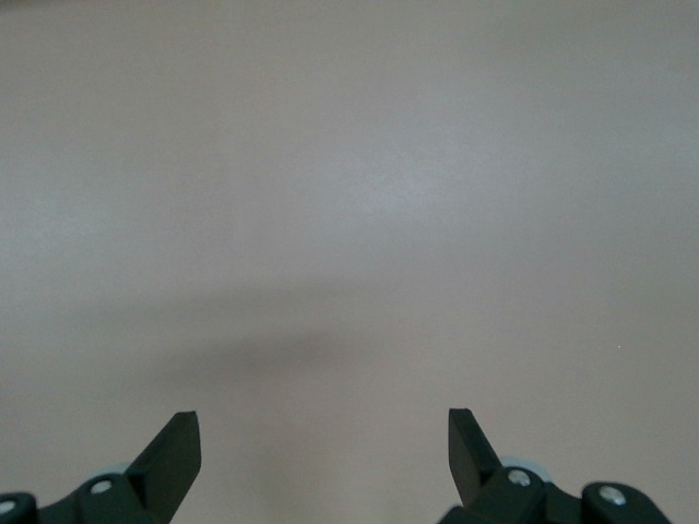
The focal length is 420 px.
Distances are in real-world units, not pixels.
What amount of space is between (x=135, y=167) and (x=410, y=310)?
18.08 inches

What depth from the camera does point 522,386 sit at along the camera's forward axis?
25.57 inches

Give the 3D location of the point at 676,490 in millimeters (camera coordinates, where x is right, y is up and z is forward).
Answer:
(513, -359, 664)

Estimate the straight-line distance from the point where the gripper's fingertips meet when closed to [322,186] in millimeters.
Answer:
492

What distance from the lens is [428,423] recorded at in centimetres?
65.5

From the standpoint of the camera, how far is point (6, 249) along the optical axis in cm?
63.0

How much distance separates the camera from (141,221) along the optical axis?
62.7 centimetres

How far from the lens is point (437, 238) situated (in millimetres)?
630

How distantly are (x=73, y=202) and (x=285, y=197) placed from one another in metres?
0.32

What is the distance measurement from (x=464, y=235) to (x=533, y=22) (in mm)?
320

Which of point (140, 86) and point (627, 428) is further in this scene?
point (627, 428)

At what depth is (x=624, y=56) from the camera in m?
0.61

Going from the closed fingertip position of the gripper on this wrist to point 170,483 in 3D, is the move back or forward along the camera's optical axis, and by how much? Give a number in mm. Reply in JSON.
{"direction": "back", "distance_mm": 38}

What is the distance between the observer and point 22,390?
0.65 m

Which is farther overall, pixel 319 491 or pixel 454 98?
pixel 319 491

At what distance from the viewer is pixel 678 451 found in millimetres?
659

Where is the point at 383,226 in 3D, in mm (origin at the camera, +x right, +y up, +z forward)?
(47, 55, 628)

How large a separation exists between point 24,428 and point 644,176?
3.360 feet

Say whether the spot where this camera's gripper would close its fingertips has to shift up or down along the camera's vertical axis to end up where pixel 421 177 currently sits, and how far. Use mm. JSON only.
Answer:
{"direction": "up", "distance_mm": 187}

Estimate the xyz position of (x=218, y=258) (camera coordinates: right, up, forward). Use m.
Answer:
(-0.199, 0.008, 0.632)

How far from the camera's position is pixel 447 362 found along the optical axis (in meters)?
0.65

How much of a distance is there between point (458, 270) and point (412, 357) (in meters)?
0.15

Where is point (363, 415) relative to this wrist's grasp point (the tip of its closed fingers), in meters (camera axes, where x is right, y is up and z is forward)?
(0.028, -0.175, 0.490)

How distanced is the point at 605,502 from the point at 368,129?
58.0 centimetres
